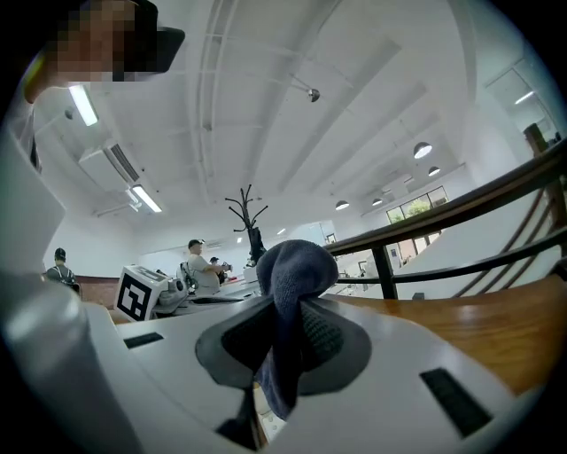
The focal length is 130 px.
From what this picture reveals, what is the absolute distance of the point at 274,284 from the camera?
99 mm

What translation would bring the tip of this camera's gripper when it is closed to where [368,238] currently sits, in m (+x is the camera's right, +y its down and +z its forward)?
(0.388, -0.010, 0.439)

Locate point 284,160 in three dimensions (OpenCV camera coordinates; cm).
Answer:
(0.5, -233.6, 425.9)

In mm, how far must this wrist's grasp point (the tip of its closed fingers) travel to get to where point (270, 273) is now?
17

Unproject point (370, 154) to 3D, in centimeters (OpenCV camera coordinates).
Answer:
(345.2, -300.1, 441.4)

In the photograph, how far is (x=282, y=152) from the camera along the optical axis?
3859 millimetres

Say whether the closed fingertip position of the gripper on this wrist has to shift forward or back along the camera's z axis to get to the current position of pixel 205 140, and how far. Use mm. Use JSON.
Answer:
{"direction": "forward", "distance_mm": 2424}

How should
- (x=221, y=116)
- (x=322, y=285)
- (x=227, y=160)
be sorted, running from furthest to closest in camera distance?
(x=227, y=160), (x=221, y=116), (x=322, y=285)

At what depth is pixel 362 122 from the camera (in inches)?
123.75

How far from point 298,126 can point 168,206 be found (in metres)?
5.21

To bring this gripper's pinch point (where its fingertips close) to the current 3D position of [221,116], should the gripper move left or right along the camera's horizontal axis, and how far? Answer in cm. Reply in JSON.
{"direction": "left", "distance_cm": 137.3}

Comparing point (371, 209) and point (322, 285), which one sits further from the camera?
point (371, 209)

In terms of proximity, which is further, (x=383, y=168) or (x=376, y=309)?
(x=383, y=168)

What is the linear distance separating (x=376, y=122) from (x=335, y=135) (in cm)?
149.5

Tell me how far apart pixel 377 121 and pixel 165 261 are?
9.45m

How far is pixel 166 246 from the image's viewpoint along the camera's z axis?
426.1 cm

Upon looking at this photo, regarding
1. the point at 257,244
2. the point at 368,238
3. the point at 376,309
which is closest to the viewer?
the point at 376,309

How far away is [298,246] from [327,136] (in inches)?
186.08

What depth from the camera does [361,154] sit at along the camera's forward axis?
4389mm

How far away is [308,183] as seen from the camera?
18.651 ft

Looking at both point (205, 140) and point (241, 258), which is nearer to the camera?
point (205, 140)

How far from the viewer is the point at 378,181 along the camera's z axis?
5.77 m

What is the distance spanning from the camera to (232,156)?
3.42m

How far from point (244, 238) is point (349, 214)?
5364mm

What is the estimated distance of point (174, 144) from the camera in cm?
235.4

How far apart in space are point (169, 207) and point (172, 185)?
1.24 meters

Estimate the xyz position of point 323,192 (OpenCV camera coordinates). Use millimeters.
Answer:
(1932, -1809, 6333)
